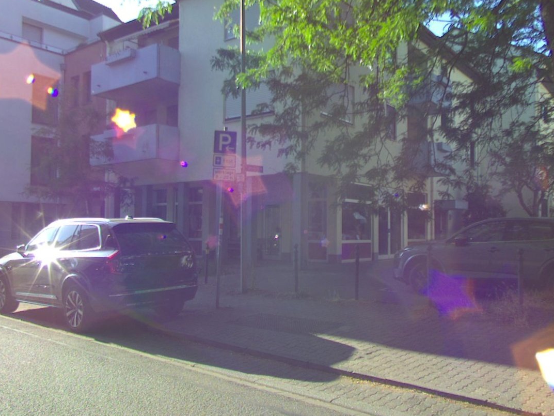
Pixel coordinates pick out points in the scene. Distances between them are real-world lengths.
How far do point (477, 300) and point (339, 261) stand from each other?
706 centimetres

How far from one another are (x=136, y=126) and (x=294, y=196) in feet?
20.5

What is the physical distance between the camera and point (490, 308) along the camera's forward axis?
9.15 meters

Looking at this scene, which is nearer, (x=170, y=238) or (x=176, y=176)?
(x=170, y=238)

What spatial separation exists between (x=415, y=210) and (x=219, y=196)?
283 inches

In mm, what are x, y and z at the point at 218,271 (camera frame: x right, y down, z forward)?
(-1704, 1786, 14871)

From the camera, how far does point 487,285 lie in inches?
392

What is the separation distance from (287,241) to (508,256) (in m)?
9.33

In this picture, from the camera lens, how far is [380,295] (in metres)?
11.1

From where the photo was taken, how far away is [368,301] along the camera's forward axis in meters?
10.1

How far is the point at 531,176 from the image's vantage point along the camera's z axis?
2422cm

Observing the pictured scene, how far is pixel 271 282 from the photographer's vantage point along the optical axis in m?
13.3

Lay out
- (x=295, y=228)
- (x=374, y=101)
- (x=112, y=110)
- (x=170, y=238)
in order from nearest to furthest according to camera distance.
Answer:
(x=170, y=238), (x=374, y=101), (x=295, y=228), (x=112, y=110)

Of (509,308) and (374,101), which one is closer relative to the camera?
(509,308)

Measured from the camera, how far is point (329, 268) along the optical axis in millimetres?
16410

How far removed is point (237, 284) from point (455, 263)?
211 inches

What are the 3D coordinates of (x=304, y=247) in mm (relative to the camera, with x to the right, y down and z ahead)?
(828, 1132, 15340)

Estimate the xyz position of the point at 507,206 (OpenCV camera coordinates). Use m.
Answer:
(12.75, -0.06, 28.44)

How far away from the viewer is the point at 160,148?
18.1 meters

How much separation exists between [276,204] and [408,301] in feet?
30.2

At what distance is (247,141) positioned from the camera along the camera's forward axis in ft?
38.2

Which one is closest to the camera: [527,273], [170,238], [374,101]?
[170,238]

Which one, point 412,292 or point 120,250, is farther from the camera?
point 412,292
